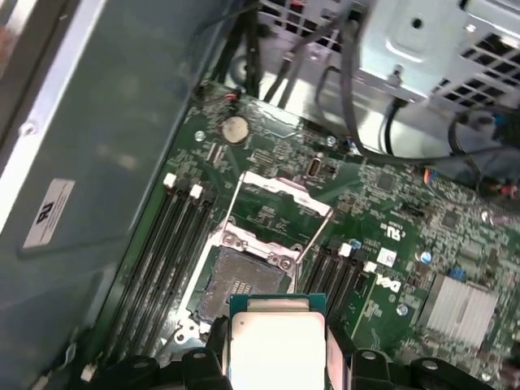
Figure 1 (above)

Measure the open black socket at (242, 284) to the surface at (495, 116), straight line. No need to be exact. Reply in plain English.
roughly 239 mm
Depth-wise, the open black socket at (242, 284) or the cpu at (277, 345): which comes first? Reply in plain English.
The cpu is closer.
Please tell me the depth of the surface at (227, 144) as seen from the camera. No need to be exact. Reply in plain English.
The camera is 249 mm from the surface at (227, 144).
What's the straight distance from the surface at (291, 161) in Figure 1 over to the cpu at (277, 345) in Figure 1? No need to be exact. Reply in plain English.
Best guess: 143 mm.
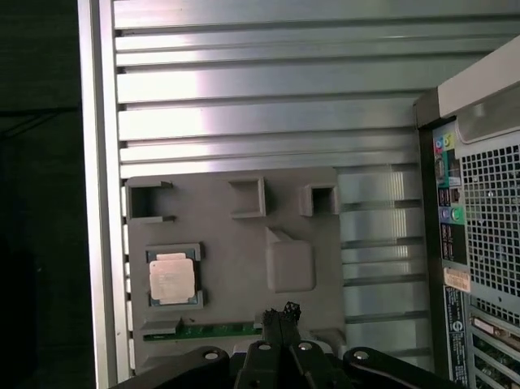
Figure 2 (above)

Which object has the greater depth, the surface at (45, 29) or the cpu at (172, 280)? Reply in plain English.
It's the surface at (45, 29).
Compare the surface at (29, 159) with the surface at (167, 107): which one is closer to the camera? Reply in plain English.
the surface at (167, 107)
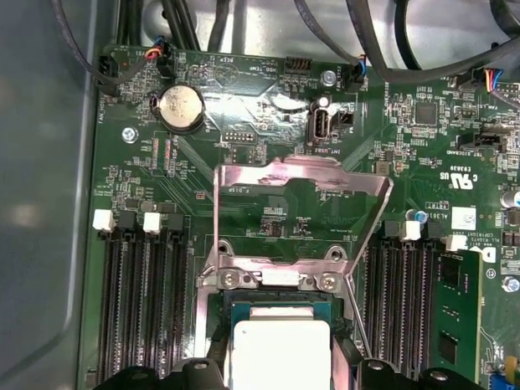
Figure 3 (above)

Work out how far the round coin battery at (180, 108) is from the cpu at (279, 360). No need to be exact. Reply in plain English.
~122 mm
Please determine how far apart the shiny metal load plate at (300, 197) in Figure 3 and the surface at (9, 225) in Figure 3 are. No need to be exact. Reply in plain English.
I get 116 mm.
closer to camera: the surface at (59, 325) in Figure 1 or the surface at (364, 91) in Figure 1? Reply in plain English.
The closer one is the surface at (59, 325) in Figure 1.
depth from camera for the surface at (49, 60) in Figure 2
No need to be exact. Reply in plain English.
1177 mm, roughly.
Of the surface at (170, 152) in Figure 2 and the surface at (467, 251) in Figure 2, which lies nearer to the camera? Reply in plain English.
The surface at (467, 251) in Figure 2 is closer.
